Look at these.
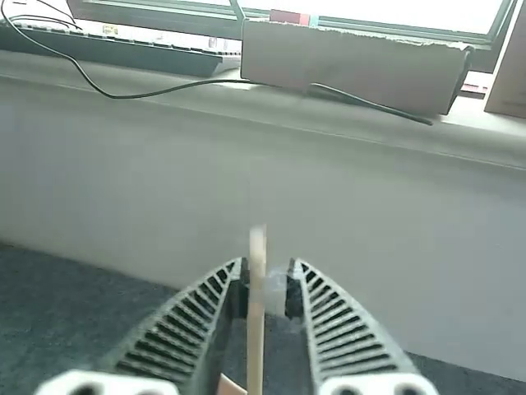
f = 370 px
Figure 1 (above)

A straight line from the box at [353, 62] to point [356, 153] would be 8.5 centimetres long.
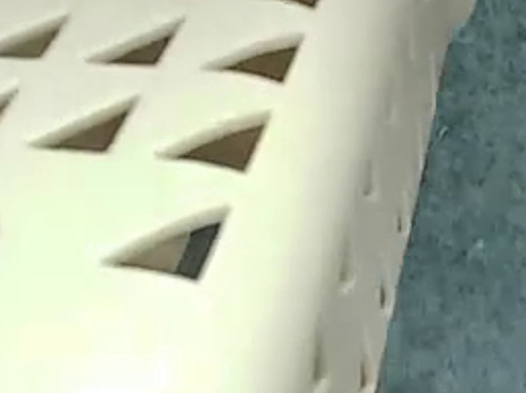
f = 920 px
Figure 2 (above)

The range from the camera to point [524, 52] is 24.6 centimetres.
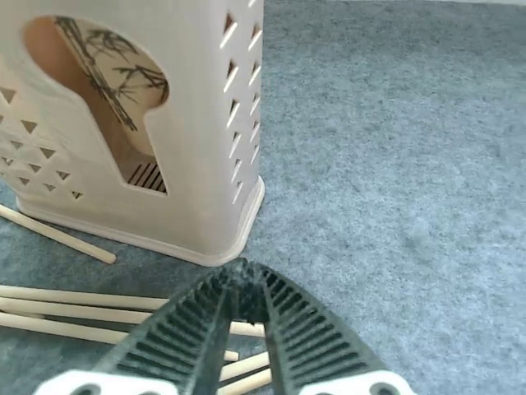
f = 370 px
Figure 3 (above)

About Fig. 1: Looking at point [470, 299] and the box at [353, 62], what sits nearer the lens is the box at [353, 62].
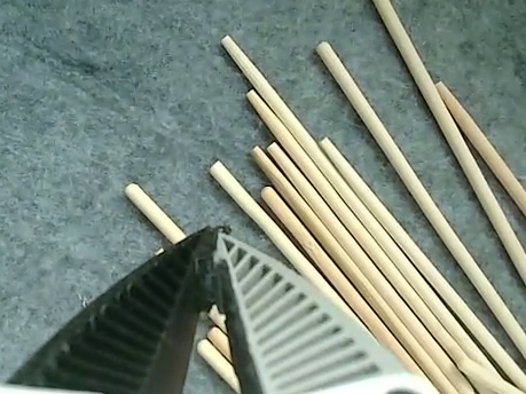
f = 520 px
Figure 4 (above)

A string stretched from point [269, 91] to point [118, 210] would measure 7.4 centimetres.
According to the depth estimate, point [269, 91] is 20.1 centimetres from the camera.
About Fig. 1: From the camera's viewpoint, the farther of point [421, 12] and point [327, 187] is point [421, 12].
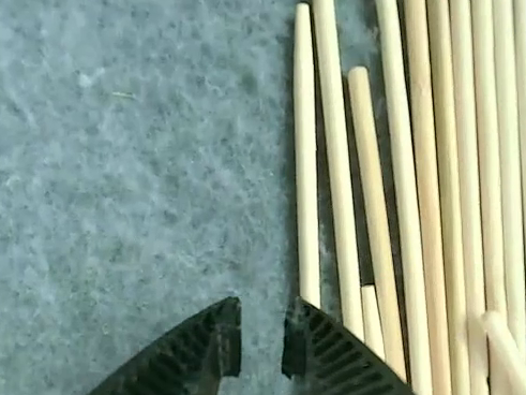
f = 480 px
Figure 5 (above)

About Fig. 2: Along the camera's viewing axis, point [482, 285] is 23.5 centimetres out.
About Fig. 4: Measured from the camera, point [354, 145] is 21.0 centimetres away.
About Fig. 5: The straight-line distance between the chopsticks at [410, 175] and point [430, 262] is 2.6 centimetres.
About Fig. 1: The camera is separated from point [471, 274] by 37.1 centimetres.
